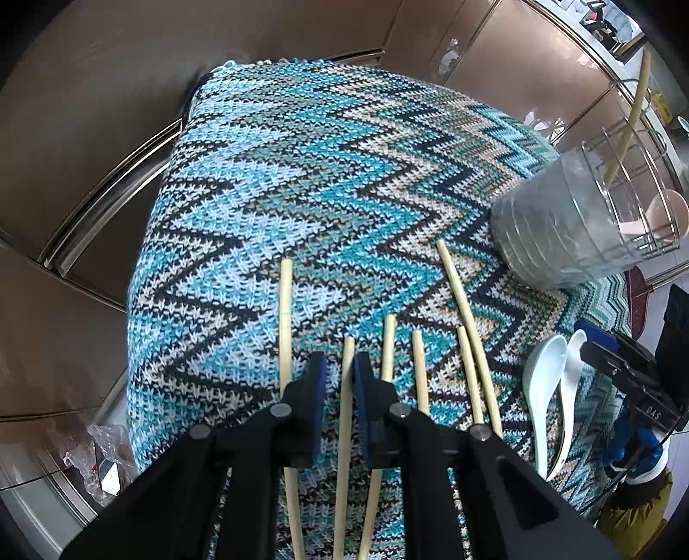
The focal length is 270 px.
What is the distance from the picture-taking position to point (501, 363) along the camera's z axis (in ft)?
0.474

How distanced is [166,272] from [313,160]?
0.110 m

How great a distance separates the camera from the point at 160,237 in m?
0.121

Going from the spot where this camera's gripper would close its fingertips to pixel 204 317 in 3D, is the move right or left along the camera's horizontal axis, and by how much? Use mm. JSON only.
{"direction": "left", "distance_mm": 66}

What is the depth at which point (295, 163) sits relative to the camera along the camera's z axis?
0.149 meters

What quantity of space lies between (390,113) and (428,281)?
147 mm

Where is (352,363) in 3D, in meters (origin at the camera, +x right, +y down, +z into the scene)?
(0.005, 0.035, 0.125)

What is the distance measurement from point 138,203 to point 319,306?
0.232 m

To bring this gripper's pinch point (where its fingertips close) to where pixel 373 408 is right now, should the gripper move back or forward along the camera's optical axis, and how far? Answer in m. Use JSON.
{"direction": "back", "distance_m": 0.048}

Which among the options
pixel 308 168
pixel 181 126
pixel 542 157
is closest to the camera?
pixel 308 168

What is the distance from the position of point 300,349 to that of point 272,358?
0.014 m

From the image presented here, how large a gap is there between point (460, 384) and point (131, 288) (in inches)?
7.85

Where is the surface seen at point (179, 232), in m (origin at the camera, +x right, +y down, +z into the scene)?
(-0.089, -0.032, 0.123)

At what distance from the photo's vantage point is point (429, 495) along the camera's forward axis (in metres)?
0.045

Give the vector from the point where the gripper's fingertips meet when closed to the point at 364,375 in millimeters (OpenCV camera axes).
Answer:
(10, -1, -29)

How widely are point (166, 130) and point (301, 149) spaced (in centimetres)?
15.2

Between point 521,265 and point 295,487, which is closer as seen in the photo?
point 295,487

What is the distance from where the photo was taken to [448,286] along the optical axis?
0.490 feet

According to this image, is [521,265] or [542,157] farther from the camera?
[542,157]

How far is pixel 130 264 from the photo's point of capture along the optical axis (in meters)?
0.250

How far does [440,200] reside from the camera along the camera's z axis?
16.5 centimetres

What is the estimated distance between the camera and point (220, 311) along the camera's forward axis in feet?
0.388

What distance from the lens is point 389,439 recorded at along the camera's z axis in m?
0.070

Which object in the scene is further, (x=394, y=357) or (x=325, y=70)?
(x=325, y=70)

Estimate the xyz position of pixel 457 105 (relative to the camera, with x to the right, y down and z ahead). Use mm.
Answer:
(124, -197, 210)

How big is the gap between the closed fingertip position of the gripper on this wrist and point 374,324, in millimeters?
25

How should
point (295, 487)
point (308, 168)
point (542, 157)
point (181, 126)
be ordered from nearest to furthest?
point (295, 487), point (308, 168), point (181, 126), point (542, 157)
